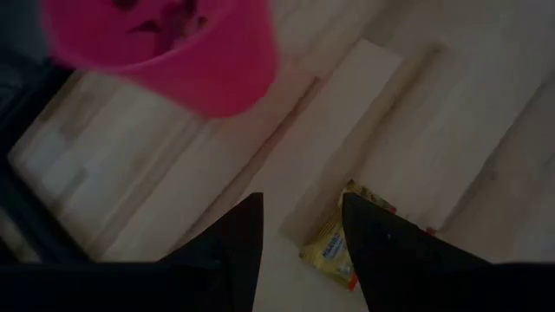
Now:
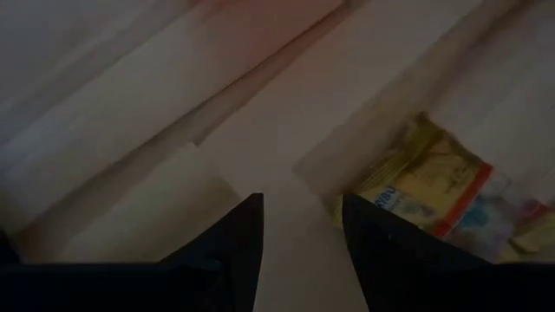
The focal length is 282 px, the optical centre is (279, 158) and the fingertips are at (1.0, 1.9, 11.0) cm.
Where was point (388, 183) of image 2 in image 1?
[336, 230]
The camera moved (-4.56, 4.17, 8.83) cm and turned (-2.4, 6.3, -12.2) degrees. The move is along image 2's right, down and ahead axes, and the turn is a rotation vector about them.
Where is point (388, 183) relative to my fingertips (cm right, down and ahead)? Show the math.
In image 1: (336, 230)
Lens distortion: small
Without the rotation = (336, 230) rotated by (2.4, -6.3, 12.2) degrees = (289, 224)
Parallax in x = 289 - 388 = -99 px
Pixels from centre = 289 - 279 = 10 px
Depth = (focal length * move right - pixels from centre * move ahead) / parallax = (282 * (-4.56) - 10 * 8.83) / (-99) = (-1285.92 - 88.3) / (-99) = -1374.22 / (-99) = 13.9 cm
Right of the camera = (x - centre x) * depth / focal length = (388 - 279) * 13.9 / 282 = 5.4 cm
Down from the camera = (y - centre y) * depth / focal length = (183 - 158) * 13.9 / 282 = 1.2 cm
Offset = (right, down, depth) - fingertips = (5.4, 1.2, 13.9) - (1.0, 1.9, 11.0) = (4.4, -0.7, 2.9) cm
Would the fingertips close on that exact spot? no
